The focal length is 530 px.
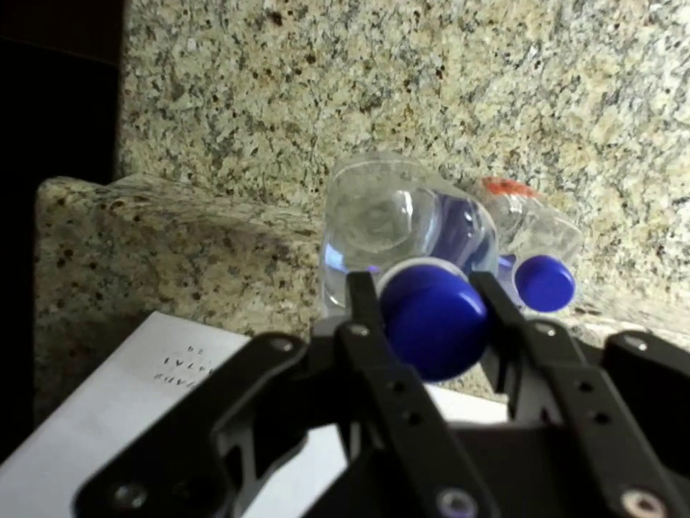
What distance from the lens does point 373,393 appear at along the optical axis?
9.6 centimetres

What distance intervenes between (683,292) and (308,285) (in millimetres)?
342

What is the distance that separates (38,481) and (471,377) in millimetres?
286

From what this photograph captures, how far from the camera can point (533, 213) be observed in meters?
0.350

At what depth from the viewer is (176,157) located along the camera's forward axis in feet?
1.572

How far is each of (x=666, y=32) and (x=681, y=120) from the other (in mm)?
70

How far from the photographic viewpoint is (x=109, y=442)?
276 millimetres

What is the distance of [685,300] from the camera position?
1.579 ft

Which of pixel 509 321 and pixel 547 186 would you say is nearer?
pixel 509 321

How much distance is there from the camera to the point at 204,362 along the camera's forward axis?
0.358 m

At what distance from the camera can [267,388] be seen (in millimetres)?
105

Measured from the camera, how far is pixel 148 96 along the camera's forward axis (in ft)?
1.515

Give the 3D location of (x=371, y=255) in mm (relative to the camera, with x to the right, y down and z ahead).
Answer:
(9, -1, 180)

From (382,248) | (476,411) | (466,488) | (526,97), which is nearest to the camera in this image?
(466,488)

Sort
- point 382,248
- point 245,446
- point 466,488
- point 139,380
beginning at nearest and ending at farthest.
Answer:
1. point 466,488
2. point 245,446
3. point 382,248
4. point 139,380

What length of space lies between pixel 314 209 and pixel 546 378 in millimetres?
392

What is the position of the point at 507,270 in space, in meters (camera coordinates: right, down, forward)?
(0.101, 0.007, 0.331)

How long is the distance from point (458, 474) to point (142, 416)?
0.266m

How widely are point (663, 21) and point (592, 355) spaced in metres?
0.387

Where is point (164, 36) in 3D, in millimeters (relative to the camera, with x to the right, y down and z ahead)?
(-153, -189, 443)

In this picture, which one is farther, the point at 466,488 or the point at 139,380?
the point at 139,380

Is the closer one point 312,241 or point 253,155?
point 312,241

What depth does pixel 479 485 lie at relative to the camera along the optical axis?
7.3 centimetres
